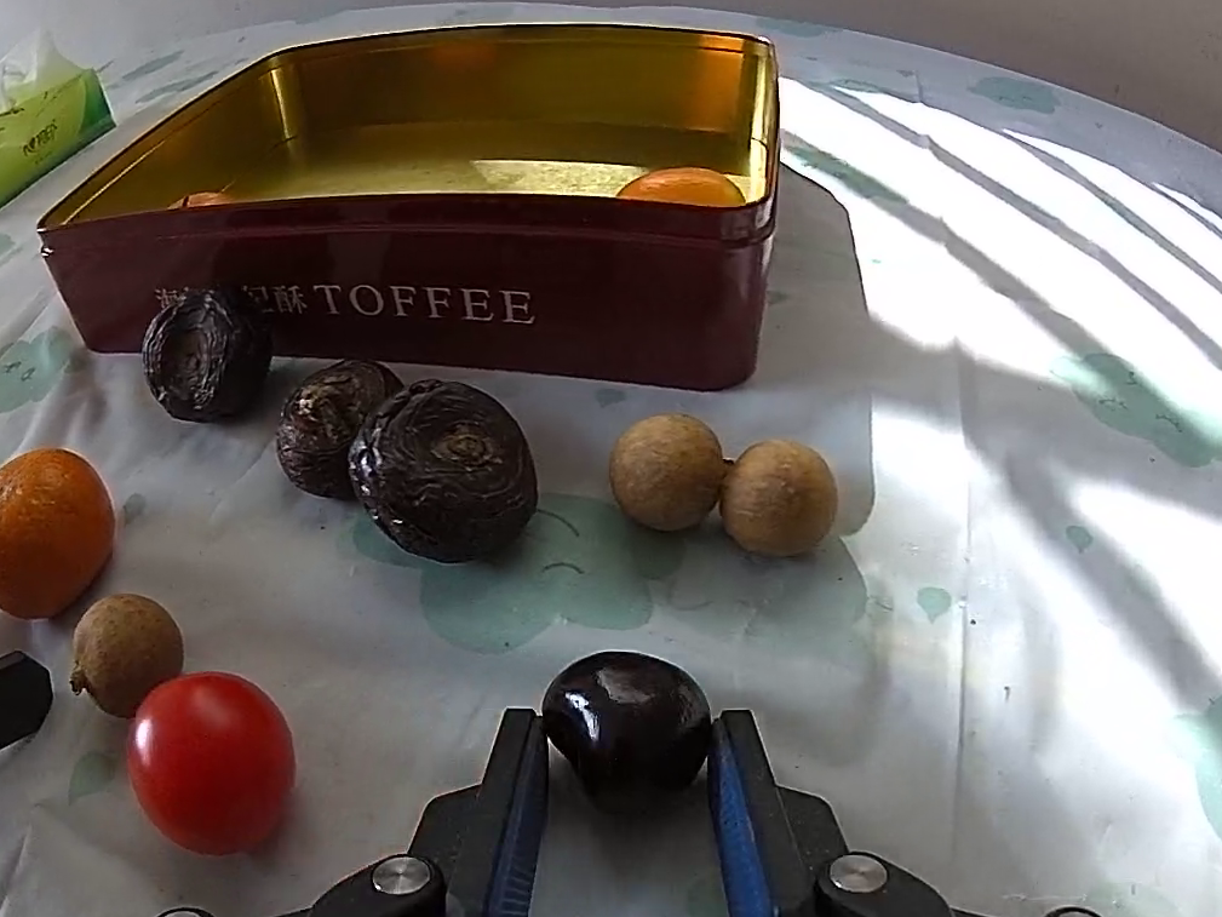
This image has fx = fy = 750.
Suppose someone exchanges the positions of the red tomato at [208, 751] and the small dark fruit at [626, 718]; where would the small dark fruit at [626, 718] sit relative to the red tomato at [208, 751] in the photo, left or right?
[1] left
[2] right
[1] left
If a tool must reach the red tomato at [208, 751] from the side not facing the small dark fruit at [626, 718], is that right or left, from the camera's view?
[1] right
[2] left
[2] left
